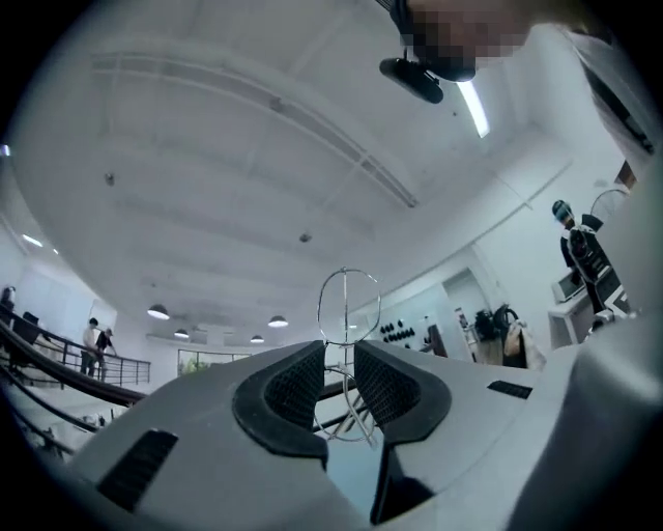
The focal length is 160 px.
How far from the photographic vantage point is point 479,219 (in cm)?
191.7

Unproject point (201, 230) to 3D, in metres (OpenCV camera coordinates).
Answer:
(-2.733, -0.691, 2.544)

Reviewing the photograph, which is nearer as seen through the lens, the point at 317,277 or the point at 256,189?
the point at 256,189

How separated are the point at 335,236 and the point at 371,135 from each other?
2.149 meters

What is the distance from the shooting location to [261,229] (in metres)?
2.932

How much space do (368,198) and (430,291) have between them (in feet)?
9.983

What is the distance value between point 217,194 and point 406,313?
5.297 metres

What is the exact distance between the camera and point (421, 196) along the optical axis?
2.701 m

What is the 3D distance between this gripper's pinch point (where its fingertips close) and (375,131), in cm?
253.9

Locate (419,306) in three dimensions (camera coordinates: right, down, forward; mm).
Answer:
(2338, 1184, 4072)

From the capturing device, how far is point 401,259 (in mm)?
2919

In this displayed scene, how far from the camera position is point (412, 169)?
2258mm

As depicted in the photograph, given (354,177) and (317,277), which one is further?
(317,277)

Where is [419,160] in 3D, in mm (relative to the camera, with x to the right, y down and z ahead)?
(1354, -1726, 2118)

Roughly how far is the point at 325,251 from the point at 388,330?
313.8 cm

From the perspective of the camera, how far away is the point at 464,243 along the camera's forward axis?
81.87 inches

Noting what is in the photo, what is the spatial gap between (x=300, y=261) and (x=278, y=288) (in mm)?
1524

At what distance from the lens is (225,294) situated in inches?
172.80

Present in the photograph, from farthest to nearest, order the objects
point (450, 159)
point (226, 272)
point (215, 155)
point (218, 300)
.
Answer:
point (218, 300)
point (226, 272)
point (450, 159)
point (215, 155)

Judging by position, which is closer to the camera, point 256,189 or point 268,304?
point 256,189

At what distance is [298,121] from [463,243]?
9.554 feet

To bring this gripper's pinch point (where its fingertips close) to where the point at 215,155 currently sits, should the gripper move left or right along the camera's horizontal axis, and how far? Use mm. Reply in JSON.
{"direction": "left", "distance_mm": 1725}

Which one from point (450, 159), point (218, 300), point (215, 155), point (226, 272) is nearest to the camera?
point (215, 155)

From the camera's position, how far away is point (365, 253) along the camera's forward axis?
141.84 inches

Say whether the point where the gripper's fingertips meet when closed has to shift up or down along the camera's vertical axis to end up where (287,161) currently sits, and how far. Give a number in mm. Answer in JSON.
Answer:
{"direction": "up", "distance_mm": 1575}

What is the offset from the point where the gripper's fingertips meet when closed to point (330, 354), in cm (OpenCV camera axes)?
(-17.8, 259.3, 414.7)

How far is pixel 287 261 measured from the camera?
3889 millimetres
